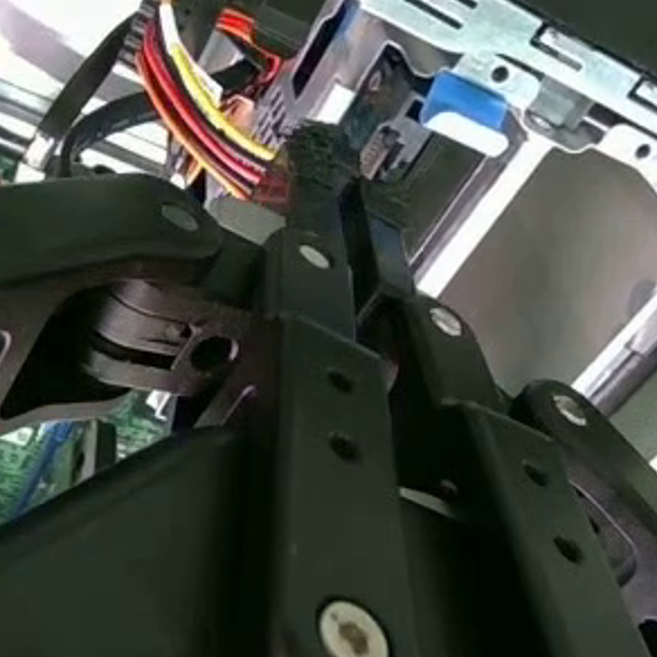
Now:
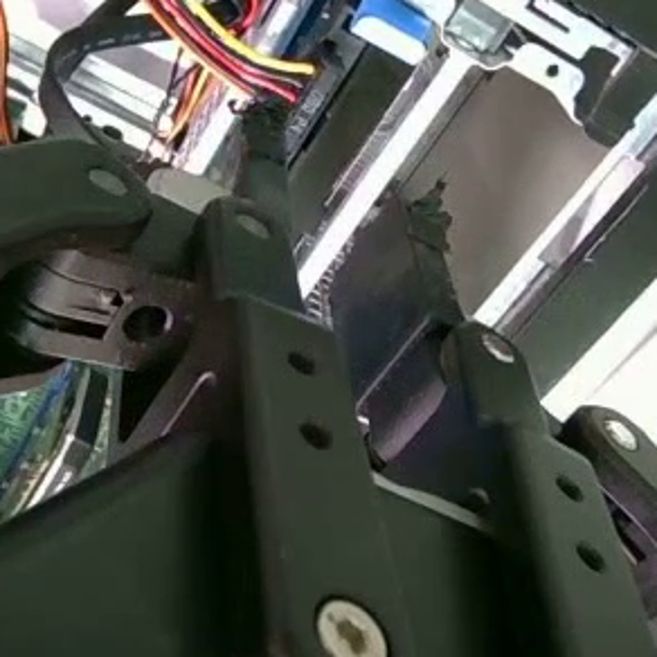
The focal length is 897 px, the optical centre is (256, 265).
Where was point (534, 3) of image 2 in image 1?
[636, 91]
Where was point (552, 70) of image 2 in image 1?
[642, 151]
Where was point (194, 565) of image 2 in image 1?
on the gripper
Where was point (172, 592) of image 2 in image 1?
on the gripper
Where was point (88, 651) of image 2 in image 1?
on the gripper
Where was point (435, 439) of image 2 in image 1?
out of view
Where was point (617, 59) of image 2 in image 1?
out of view
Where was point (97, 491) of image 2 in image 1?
on the gripper
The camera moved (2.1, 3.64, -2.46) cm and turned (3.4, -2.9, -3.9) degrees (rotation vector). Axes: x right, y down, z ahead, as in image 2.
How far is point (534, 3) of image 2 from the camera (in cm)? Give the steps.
In image 1: (636, 91)
Lens distortion: small
Corrected for the turn = (636, 91) rotated by (-3.4, 2.9, 3.9) degrees = (696, 170)
Disparity in y = 170 − 3 = 167 px
Pixels from centre = 170 − 265 = -95 px
Depth = (focal length × move down − pixels from centre × move ahead) / disparity = (897 × 3.64 − (-95) × (-2.46)) / 167 = (3265.08 − 233.7) / 167 = 3031.38 / 167 = 18.2 cm
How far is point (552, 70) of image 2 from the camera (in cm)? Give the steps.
In image 1: (642, 151)
Lens distortion: small
Corrected for the turn = (642, 151) rotated by (-3.4, 2.9, 3.9) degrees = (700, 231)
Disparity in y = 231 − 70 = 161 px
Pixels from centre = 231 − 265 = -34 px
Depth = (focal length × move down − pixels from centre × move ahead) / disparity = (897 × 3.64 − (-34) × (-2.46)) / 161 = (3265.08 − 83.64) / 161 = 3181.44 / 161 = 19.8 cm
